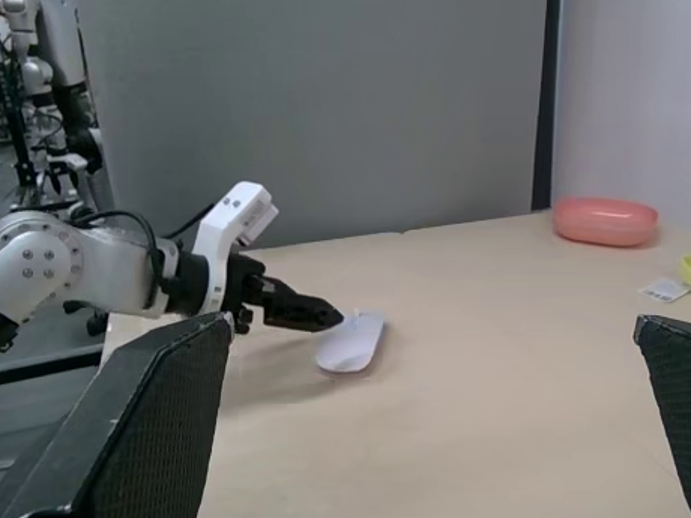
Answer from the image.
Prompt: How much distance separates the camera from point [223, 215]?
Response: 47.4 cm.

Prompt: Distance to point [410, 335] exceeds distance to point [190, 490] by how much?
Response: 49.8 cm.

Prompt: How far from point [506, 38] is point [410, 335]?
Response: 55.1 cm.

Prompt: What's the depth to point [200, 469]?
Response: 8.4 cm.

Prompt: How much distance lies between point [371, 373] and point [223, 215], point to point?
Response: 18.4 cm.

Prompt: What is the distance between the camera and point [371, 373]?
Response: 51.6 cm.

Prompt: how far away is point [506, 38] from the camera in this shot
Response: 89.5 cm.

